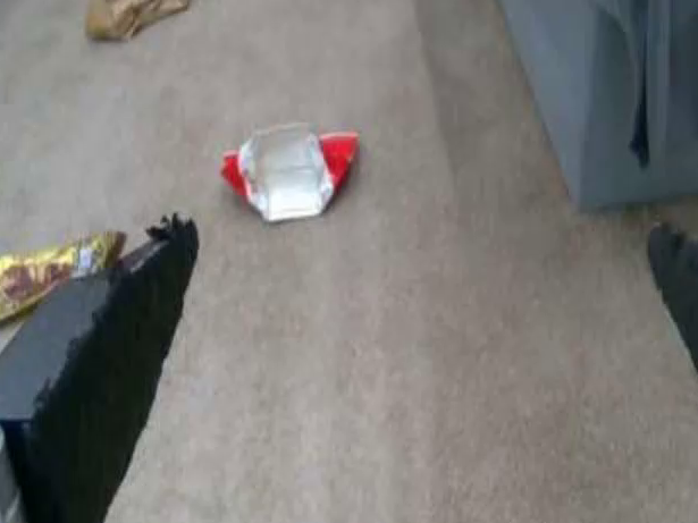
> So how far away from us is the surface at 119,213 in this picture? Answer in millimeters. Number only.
691
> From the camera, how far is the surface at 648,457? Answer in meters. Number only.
0.401
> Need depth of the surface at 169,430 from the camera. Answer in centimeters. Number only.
50.2
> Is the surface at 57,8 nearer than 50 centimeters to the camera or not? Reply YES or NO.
NO
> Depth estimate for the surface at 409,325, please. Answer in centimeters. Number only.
51.3
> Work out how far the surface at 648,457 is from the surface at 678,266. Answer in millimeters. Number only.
351
